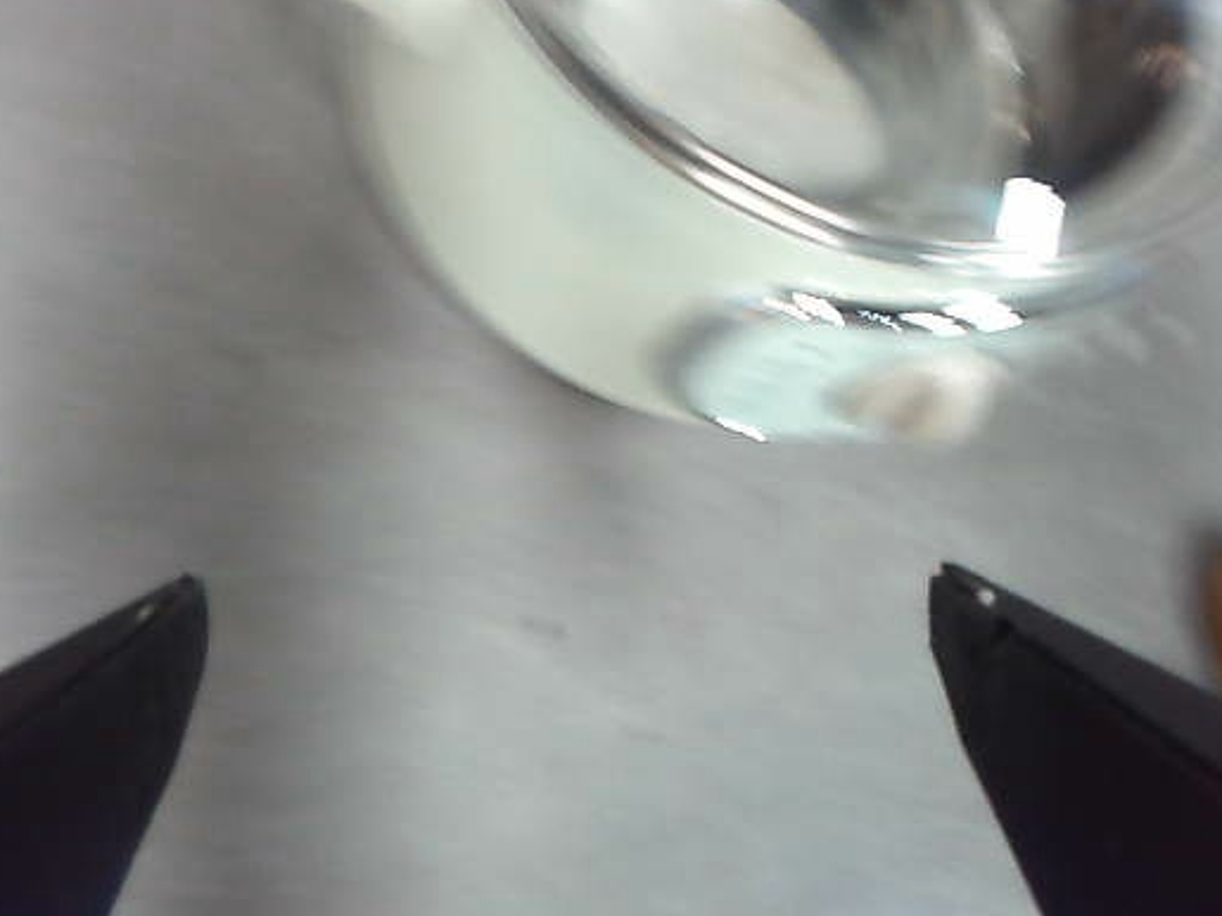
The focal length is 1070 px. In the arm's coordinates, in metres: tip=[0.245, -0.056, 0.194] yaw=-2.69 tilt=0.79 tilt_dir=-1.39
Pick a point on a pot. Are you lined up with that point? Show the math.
Pot: at (743, 129)
Where the gripper would land if lowered vertically: (399, 738)
Offset right in the picture ≈ 0.109 m
Offset up in the picture ≈ 0.207 m
Picture right, in the arm's axes = (cos(yaw), sin(yaw)) = (cos(-2.69), sin(-2.69)) = (-0.900, -0.436)
Picture up, in the arm's axes = (-sin(yaw), cos(yaw)) = (0.436, -0.900)
Move = offset right × picture right + offset up × picture up = 0.109 × (-0.900, -0.436) + 0.207 × (0.436, -0.900) = (-0.008, -0.234) m
New position = tip + move = (0.245, -0.056) + (-0.008, -0.234) = (0.237, -0.290) m
Distance to move = √((-0.008)² + (-0.234)²) = 0.234 m
Lined up (within 0.02 m)? 0.234 ≥ 0.02, so no
